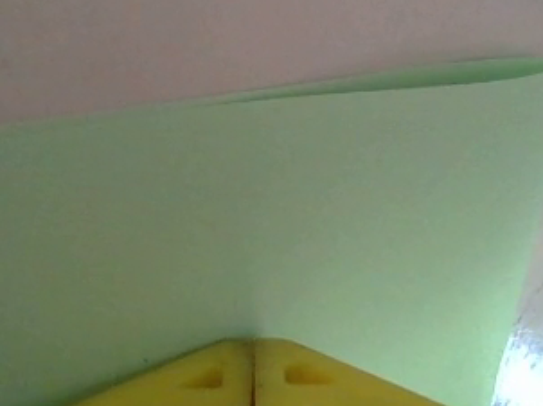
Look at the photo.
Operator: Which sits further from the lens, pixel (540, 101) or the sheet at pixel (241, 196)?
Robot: I'd go with pixel (540, 101).
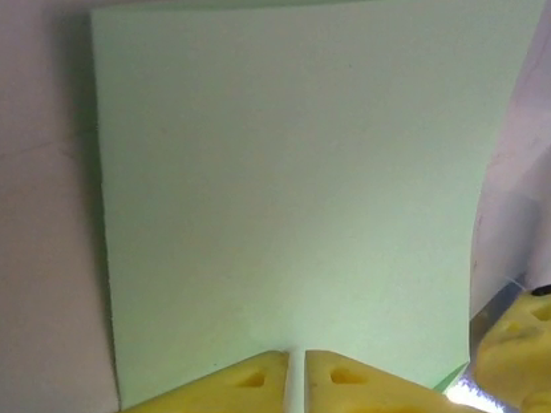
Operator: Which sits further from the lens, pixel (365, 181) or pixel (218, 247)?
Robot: I'd go with pixel (365, 181).
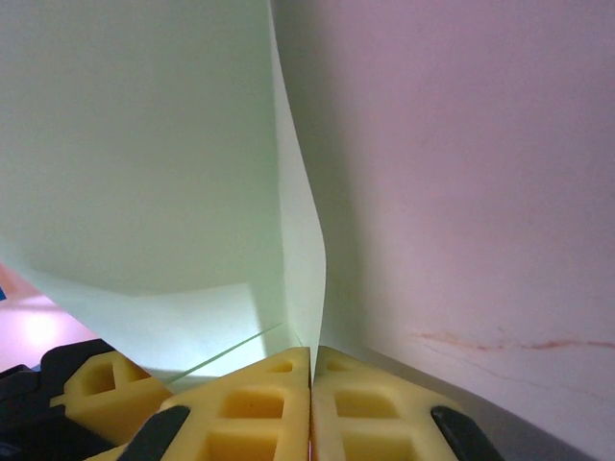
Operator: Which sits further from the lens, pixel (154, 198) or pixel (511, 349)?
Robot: I'd go with pixel (154, 198).
